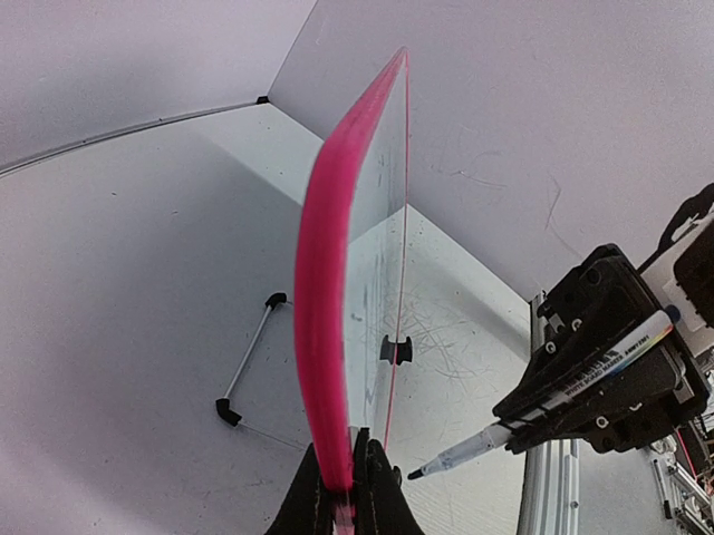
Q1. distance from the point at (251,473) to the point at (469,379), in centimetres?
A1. My estimate is 31.7cm.

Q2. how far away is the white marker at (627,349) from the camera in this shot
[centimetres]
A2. 11.7cm, roughly.

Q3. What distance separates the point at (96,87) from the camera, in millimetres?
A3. That's 391mm.

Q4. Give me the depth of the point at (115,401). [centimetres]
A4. 24.1cm from the camera.

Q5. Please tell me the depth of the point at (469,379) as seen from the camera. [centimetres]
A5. Roughly 47.1cm.

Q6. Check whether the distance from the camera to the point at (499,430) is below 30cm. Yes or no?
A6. Yes.

